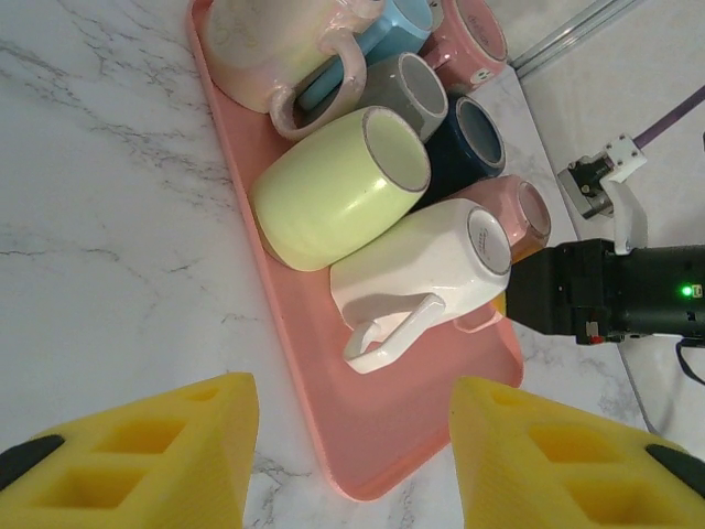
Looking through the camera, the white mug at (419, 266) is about 10.4 inches away.
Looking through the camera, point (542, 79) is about 32.1 inches away.
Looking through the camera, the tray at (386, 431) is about 12.2 inches away.
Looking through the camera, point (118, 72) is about 10.5 inches away.
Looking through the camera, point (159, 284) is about 9.5 inches away.
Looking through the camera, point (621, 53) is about 28.2 inches away.
